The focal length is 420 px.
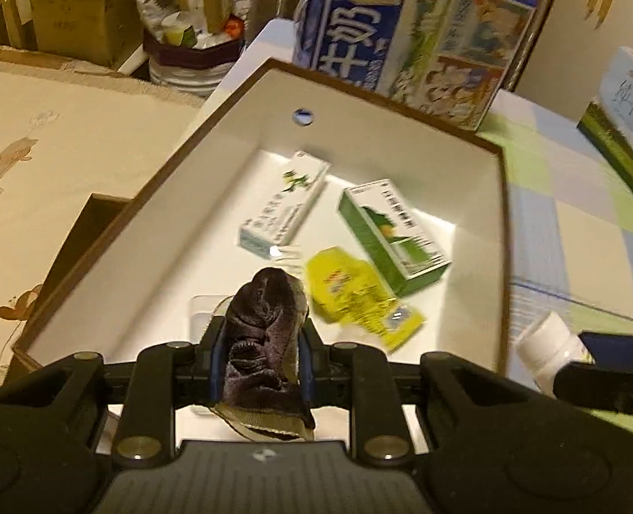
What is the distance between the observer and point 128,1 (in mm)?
932

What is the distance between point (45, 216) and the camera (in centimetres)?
63.8

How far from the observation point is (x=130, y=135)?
0.80m

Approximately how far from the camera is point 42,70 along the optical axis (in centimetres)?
89.3

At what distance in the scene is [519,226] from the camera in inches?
18.50

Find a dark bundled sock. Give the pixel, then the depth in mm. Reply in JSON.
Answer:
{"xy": [265, 323], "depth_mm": 128}

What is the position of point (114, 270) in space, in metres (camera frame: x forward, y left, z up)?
(0.234, 0.120, -0.009)

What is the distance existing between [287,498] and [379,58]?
47.8 centimetres

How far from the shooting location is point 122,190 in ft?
2.34

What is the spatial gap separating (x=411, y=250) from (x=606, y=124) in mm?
565

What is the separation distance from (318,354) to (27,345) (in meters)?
0.15

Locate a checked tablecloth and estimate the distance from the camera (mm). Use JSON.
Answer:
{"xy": [574, 227], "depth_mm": 496}

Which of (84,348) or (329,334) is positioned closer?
(84,348)

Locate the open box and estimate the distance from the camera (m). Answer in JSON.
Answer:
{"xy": [182, 159], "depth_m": 0.269}

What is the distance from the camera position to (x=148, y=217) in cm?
25.3

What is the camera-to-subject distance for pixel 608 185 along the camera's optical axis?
0.59 m

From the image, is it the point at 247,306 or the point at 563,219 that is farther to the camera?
the point at 563,219

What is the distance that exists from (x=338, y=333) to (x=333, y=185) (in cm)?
17.3

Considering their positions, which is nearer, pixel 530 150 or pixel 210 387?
pixel 210 387

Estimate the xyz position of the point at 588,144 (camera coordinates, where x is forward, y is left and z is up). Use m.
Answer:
(0.654, -0.519, 0.195)
